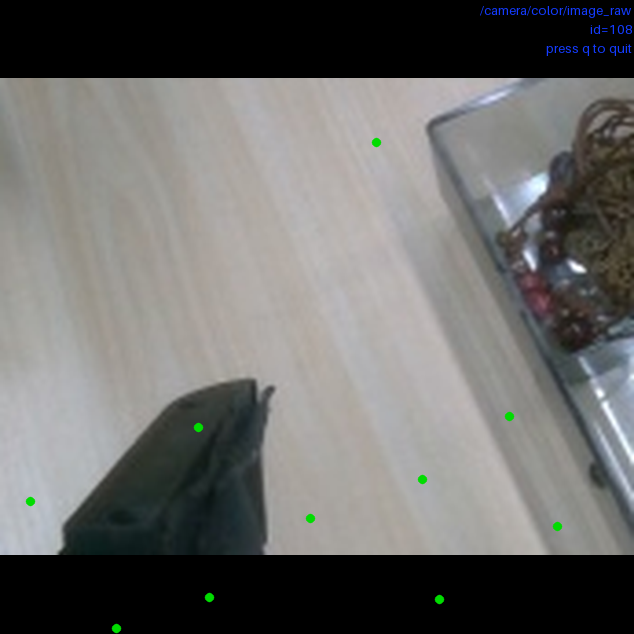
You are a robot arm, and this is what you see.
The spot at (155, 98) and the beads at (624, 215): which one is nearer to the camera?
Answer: The beads at (624, 215) is nearer.
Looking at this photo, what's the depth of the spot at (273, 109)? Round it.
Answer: The spot at (273, 109) sits about 26 centimetres away.
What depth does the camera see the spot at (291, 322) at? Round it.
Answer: That's 23 centimetres.
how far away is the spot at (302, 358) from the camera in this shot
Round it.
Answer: Looks like 23 centimetres.
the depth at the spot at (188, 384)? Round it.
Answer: About 23 centimetres from the camera.
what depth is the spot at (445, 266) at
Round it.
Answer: The depth is 22 centimetres.
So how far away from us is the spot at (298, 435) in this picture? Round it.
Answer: The spot at (298, 435) sits about 22 centimetres away.
